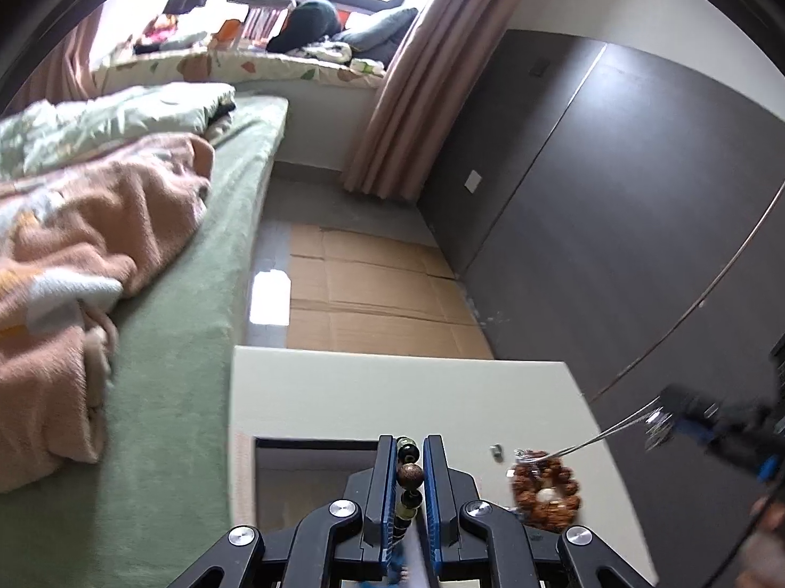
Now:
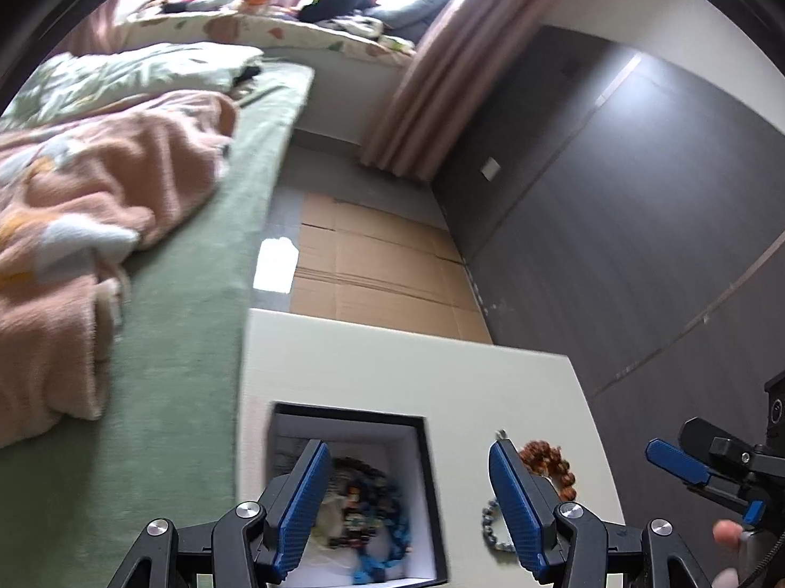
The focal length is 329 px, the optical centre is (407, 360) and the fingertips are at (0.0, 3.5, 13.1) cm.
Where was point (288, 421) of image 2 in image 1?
[272, 455]
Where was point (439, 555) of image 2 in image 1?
[432, 579]
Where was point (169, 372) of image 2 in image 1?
[160, 414]
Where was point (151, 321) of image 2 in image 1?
[141, 366]
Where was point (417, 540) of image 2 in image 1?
[411, 564]
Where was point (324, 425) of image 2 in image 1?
[309, 456]
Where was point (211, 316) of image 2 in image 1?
[197, 357]
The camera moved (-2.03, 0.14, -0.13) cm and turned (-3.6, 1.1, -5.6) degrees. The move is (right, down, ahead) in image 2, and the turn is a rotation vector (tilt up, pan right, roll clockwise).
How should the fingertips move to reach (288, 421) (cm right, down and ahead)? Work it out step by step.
Same point in image 1: (272, 455)
Lens distortion: too large to triangulate
Depth by eye ~ 19.7 cm
Right of the camera ~ -7.6 cm
Down from the camera ~ 3.9 cm
From the fingertips = (right, down, depth) - fingertips = (-7.6, 3.9, 19.7) - (0.0, 3.5, 13.1) = (-7.6, 0.4, 6.6) cm
If I closed now, would that point be between the fingertips? no
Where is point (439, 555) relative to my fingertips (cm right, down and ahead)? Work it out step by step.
Same point in image 1: (432, 579)
Lens distortion: too large to triangulate
Depth by eye ~ 17.7 cm
Right of the camera ~ 2.0 cm
Down from the camera ~ 12.1 cm
From the fingertips = (right, down, depth) - fingertips = (2.0, 12.1, 17.7) - (0.0, 3.5, 13.1) = (2.0, 8.6, 4.6) cm
If I closed now, would that point be between the fingertips? no
